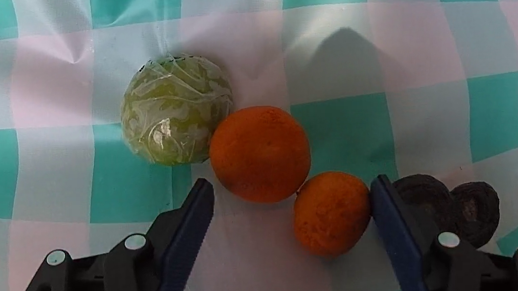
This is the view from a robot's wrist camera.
To remove the plastic-wrapped green fruit near (178,99) from the shot by discarding one half, left or right, which half goes?
A: left B: right
Answer: A: left
Suppose the photo fades out column by column, beginning on the right. Is the plastic-wrapped green fruit near (178,99) gone before the middle of the picture?
A: no B: yes
Answer: A: no
